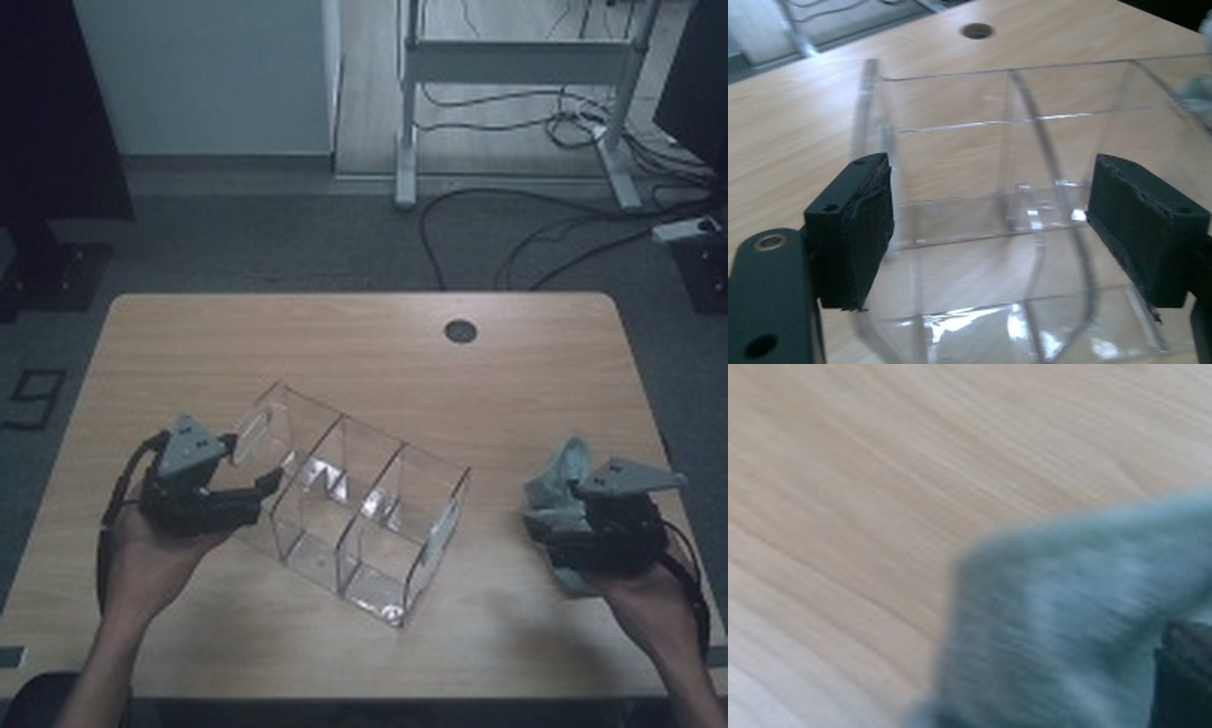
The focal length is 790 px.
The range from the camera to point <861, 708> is 21.0 cm.
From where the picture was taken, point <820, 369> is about 28.9 cm away.
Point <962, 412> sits 28.6 cm from the camera.
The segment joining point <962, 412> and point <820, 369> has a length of 5.4 cm.
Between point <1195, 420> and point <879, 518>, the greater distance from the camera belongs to point <1195, 420>.
